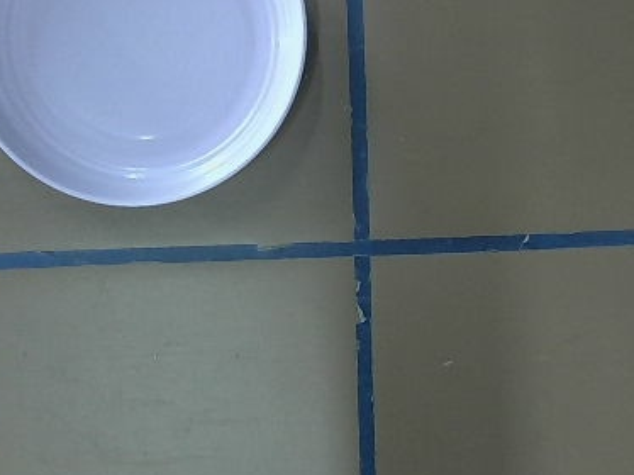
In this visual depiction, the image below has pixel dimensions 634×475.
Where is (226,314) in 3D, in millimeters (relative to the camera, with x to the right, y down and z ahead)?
(-56, 48, 490)

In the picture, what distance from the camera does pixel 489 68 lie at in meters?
0.48

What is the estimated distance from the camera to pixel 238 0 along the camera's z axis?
18.63 inches

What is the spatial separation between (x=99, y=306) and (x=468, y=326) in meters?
0.23

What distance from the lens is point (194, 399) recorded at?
0.49 metres

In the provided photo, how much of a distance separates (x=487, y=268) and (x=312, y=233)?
0.11 meters

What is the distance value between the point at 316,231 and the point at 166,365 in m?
0.12

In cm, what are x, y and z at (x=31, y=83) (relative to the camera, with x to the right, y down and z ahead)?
(-17.0, -9.2, 47.3)

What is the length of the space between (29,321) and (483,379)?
0.29m

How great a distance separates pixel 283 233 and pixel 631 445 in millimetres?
259

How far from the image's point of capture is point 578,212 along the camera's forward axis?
48.6 cm

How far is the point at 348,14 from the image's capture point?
0.48 metres

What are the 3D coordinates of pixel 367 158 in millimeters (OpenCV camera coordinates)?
(31, -49, 484)

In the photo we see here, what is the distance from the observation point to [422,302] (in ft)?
1.61

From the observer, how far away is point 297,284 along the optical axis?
1.605 ft

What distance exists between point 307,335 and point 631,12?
0.919 ft

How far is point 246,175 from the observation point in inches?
19.06

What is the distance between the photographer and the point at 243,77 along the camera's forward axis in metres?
0.47
